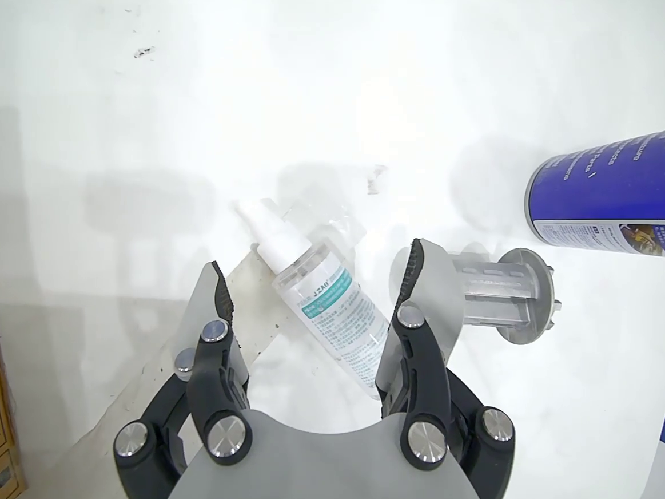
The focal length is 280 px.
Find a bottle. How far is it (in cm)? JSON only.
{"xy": [313, 282], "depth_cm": 14.6}
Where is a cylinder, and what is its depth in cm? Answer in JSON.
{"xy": [579, 210], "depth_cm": 14.9}
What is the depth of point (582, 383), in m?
0.212
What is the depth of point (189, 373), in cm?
8.0
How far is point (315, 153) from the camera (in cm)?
17.1
